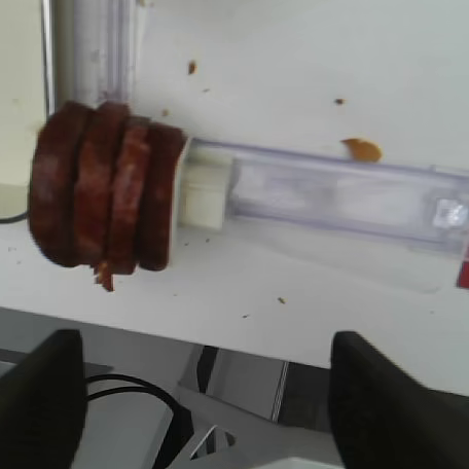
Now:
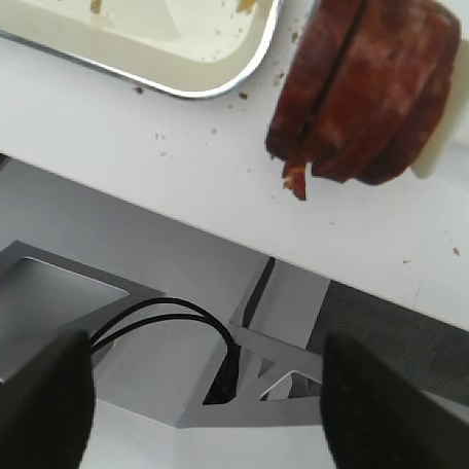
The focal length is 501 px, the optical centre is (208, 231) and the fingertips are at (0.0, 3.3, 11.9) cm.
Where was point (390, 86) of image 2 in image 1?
[115, 205]
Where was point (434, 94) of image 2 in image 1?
[160, 199]
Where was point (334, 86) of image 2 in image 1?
[75, 211]
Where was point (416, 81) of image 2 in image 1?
[132, 197]
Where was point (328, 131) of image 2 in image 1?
[83, 243]
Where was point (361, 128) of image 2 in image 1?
[109, 236]
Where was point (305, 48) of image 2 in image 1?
[32, 191]
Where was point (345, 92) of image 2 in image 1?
[83, 214]
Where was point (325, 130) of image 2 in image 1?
[81, 243]
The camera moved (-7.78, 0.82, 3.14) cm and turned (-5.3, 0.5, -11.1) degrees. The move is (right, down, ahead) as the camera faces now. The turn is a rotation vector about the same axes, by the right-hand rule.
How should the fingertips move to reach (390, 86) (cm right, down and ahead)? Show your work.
Same point in image 1: (115, 205)
Lens distortion: small
Without the rotation = (115, 205) rotated by (5.3, -0.5, 11.1) degrees = (121, 140)
Disparity in x = 121 - 390 = -269 px
Pixels from centre = 121 - 208 = -87 px
Depth = (focal length × move right - pixels from centre × move ahead) / disparity = (501 × (-7.78) - (-87) × 3.14) / (-269) = (-3897.78 - (-273.18)) / (-269) = -3624.6 / (-269) = 13.5 cm
Right of the camera = (x - centre x) × depth / focal length = (390 - 208) × 13.5 / 501 = 4.9 cm
Down from the camera = (y - centre y) × depth / focal length = (86 - 231) × 13.5 / 501 = -3.9 cm
Offset = (right, down, depth) - fingertips = (4.9, -3.9, 13.5) - (0.0, 3.3, 11.9) = (4.9, -7.2, 1.6) cm
Between the fingers? no
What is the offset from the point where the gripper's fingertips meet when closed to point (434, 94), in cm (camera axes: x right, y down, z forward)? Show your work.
Same point in image 1: (160, 199)
Lens distortion: small
Without the rotation = (160, 199) rotated by (5.3, -0.5, 11.1) degrees = (167, 143)
Disparity in x = 167 - 434 = -267 px
Pixels from centre = 167 - 208 = -41 px
Depth = (focal length × move right - pixels from centre × move ahead) / disparity = (501 × (-7.78) - (-41) × 3.14) / (-267) = (-3897.78 - (-128.74)) / (-267) = -3769.04 / (-267) = 14.1 cm
Right of the camera = (x - centre x) × depth / focal length = (434 - 208) × 14.1 / 501 = 6.4 cm
Down from the camera = (y - centre y) × depth / focal length = (94 - 231) × 14.1 / 501 = -3.9 cm
Offset = (right, down, depth) - fingertips = (6.4, -3.9, 14.1) - (0.0, 3.3, 11.9) = (6.4, -7.2, 2.2) cm
Between the fingers? no
